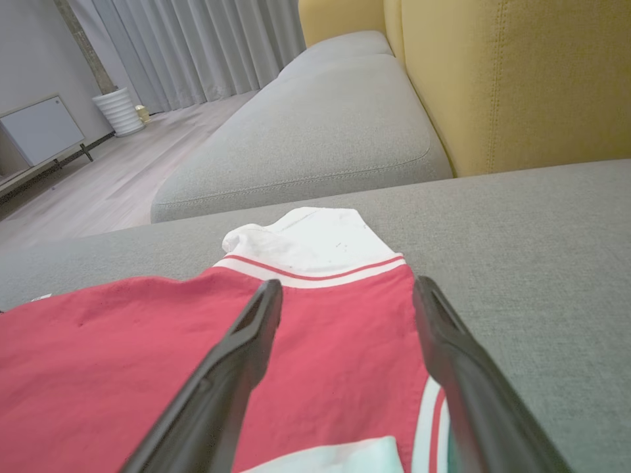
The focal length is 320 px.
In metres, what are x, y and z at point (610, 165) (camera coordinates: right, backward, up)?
(0.311, -0.315, 0.077)

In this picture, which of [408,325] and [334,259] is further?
[334,259]

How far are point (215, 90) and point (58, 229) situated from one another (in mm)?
2648

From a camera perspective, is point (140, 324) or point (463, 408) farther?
point (140, 324)

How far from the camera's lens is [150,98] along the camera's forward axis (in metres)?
3.908

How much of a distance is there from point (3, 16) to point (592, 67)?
3.698 metres

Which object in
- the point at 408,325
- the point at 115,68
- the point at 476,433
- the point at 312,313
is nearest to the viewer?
the point at 476,433

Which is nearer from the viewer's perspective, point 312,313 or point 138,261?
point 312,313

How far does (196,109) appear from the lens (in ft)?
11.689

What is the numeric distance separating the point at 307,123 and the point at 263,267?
49.1cm

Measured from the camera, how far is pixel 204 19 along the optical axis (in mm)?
3401

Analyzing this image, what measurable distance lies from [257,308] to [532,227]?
0.236 meters

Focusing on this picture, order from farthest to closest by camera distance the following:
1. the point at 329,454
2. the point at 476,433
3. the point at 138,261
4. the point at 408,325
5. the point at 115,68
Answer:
the point at 115,68
the point at 138,261
the point at 408,325
the point at 329,454
the point at 476,433

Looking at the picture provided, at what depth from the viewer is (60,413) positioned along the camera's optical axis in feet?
0.672

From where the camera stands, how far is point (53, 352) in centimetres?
25.0

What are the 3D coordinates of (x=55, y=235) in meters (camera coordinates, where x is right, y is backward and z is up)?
(-1.209, -1.583, 0.002)

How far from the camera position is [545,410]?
0.134 m

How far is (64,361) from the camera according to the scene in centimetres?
23.7

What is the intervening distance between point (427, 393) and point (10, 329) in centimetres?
34.9

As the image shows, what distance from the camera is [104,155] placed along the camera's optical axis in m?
2.773

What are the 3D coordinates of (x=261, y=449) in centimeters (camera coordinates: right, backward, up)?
(-2.7, -15.2, -10.5)

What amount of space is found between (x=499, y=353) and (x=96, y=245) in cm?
47.3

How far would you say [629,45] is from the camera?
0.327 m
